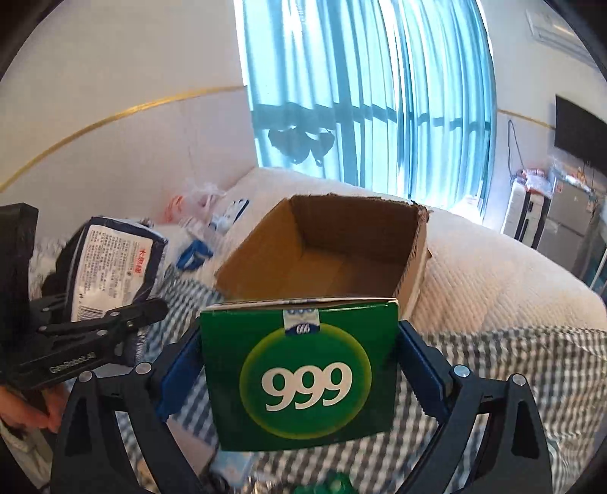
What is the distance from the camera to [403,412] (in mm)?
227

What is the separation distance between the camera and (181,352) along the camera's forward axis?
0.081m

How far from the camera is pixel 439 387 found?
63 millimetres

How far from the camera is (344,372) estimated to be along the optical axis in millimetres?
92

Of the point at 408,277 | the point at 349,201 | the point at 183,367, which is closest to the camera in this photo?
the point at 183,367

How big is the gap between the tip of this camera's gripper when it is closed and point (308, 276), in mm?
310

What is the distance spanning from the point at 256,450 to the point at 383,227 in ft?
1.218

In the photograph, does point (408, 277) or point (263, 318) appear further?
point (408, 277)

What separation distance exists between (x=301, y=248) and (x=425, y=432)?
39.8 cm

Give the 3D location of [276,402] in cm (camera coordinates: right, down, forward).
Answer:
(-1.1, 6.5, 8.7)

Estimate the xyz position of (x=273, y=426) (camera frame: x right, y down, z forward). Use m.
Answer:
(-0.013, 0.079, 0.086)

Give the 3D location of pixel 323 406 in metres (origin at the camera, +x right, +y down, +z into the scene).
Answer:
(0.010, 0.068, 0.089)

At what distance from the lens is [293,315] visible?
0.303ft

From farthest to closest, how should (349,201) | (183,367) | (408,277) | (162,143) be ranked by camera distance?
(162,143) → (349,201) → (408,277) → (183,367)

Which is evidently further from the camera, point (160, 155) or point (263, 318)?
point (160, 155)

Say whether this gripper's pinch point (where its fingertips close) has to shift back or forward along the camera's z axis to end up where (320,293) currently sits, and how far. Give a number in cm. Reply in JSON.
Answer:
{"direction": "forward", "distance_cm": 27.9}

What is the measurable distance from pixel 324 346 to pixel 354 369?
1.9 cm

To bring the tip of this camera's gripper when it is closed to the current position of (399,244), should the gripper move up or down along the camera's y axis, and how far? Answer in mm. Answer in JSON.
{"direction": "up", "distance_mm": 54}

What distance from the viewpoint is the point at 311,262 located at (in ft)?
1.504

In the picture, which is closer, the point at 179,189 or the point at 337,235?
the point at 337,235

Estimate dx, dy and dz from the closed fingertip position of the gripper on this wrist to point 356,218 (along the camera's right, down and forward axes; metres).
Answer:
(0.095, -0.100, 0.272)

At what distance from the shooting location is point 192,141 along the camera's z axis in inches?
30.50

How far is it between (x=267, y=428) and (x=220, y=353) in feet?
0.141

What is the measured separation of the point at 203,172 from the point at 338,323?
936 mm

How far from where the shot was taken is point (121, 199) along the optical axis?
23.75 inches

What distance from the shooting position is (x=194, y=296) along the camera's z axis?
0.432 metres

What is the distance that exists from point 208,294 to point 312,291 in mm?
206
